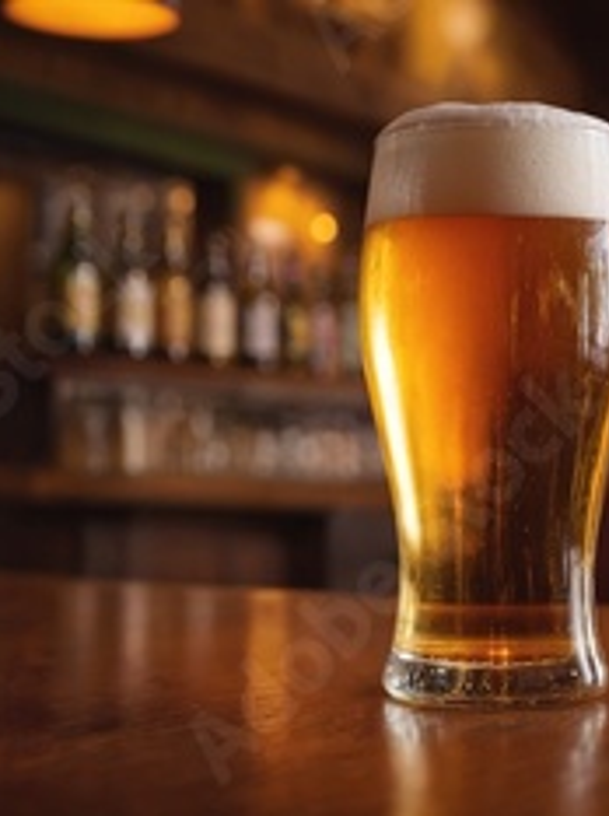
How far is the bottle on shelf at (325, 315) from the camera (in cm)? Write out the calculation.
Edges: (325, 267), (325, 376)
Real span ≈ 38.4 cm
Span in pixels = 376 − 267 = 109 px
Focal length ≈ 1600 px
Depth = focal length × real span ÷ span in pixels = 1600 × 38.4 ÷ 109 = 563.7 cm
